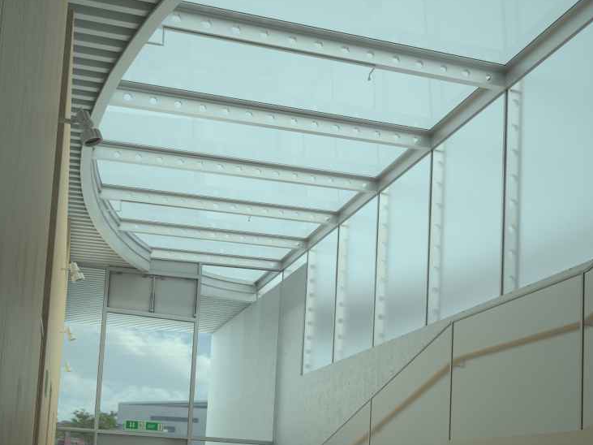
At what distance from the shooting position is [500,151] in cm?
865

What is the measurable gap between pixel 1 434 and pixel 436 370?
4.83m

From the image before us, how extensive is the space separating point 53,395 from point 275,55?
4.55 meters

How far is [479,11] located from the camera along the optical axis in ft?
25.7

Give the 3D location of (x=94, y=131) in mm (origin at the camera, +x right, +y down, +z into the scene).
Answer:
(-1114, -477, 4086)

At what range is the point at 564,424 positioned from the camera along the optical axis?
166 inches

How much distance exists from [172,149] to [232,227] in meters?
3.67

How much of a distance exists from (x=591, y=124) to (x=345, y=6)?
2.68 metres

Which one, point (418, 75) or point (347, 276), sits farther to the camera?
point (347, 276)

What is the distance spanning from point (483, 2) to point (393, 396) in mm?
3998

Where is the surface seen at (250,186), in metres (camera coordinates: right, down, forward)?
(-0.78, -0.56, 12.20)

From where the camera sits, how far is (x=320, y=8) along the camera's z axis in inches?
305

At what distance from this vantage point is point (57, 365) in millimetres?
8858

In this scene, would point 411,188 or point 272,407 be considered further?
point 272,407

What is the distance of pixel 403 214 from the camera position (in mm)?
10819

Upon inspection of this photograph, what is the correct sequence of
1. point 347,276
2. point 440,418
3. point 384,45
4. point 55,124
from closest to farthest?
point 55,124 < point 440,418 < point 384,45 < point 347,276

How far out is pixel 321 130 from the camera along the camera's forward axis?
9.85 meters

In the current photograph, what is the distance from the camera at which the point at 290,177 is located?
11426mm

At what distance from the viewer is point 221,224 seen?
46.2ft

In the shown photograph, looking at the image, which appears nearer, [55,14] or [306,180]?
[55,14]

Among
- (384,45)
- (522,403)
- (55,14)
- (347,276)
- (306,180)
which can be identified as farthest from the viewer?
(347,276)

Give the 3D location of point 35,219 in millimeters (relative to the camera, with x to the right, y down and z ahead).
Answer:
(-807, -6, 2214)

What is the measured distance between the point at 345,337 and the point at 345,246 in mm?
1717
